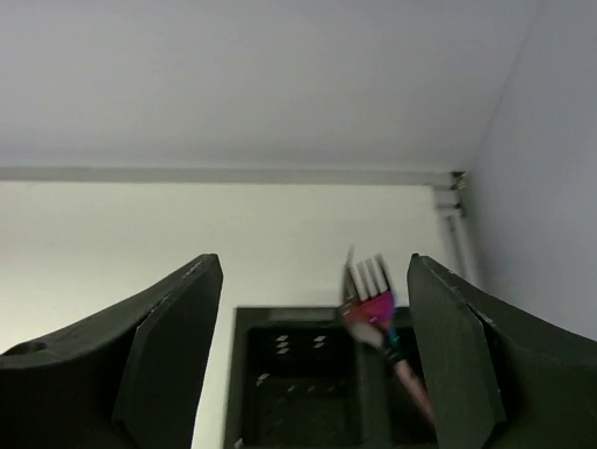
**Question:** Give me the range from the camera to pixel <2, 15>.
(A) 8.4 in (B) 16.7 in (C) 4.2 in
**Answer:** B

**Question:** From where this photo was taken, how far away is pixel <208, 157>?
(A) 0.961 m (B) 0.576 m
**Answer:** B

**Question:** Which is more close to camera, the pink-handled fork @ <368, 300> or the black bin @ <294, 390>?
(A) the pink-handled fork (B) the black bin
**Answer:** A

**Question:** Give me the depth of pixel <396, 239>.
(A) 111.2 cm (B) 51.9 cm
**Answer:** B

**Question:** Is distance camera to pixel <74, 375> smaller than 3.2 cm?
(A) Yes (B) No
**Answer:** B

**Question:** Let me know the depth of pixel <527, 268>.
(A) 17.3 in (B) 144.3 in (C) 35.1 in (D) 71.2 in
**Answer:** A

